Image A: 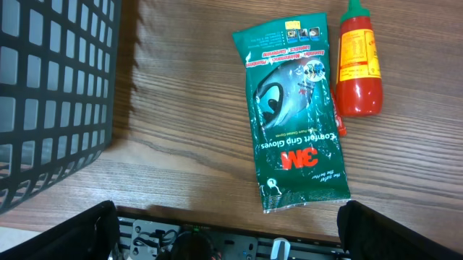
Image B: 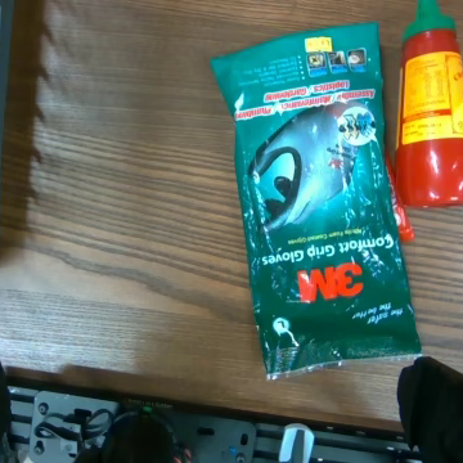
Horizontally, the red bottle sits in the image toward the right.
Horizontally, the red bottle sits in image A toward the right.
